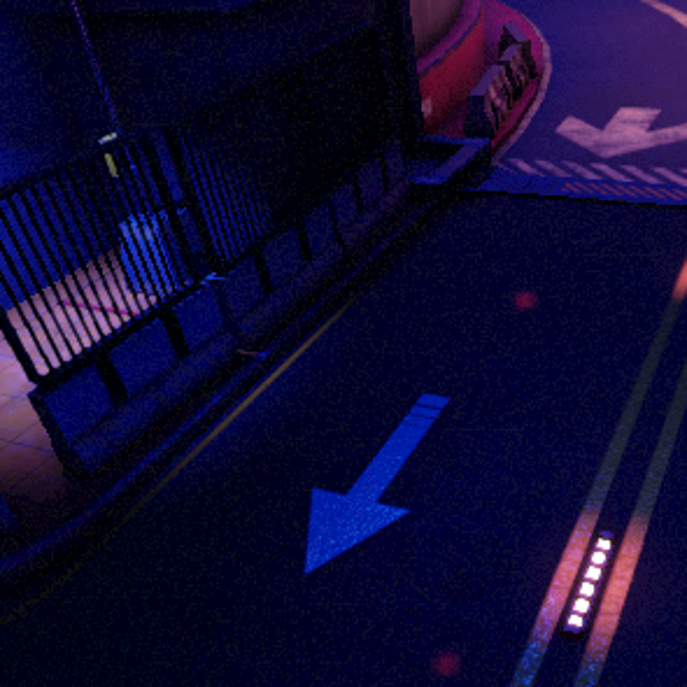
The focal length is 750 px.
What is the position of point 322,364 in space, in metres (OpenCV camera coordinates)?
(-0.19, 0.34, 10.03)

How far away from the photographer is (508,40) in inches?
824

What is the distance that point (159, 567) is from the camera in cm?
740

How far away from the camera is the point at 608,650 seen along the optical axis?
5.46 metres

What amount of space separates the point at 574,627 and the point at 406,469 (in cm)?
274

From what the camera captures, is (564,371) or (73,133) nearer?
(564,371)

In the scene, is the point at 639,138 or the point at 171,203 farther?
the point at 639,138

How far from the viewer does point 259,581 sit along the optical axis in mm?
6960

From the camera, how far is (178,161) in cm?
922

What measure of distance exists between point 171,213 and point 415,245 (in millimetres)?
4629

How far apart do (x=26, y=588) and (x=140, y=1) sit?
24.2 ft

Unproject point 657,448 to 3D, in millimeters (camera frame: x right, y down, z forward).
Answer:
(3348, 1109, 7378)

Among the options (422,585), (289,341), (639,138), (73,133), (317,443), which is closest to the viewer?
(422,585)

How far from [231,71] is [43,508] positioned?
20.2 ft

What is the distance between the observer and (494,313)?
409 inches

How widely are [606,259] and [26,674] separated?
9.09 meters

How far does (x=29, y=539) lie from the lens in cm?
784

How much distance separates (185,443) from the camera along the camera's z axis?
8956 mm

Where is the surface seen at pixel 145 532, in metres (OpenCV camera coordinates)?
(-1.93, 1.97, 7.88)

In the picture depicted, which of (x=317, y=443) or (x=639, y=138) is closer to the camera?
(x=317, y=443)

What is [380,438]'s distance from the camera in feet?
27.7

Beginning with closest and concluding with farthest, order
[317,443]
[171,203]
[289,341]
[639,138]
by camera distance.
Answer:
[317,443]
[171,203]
[289,341]
[639,138]

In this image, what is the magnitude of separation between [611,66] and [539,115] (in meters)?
4.48
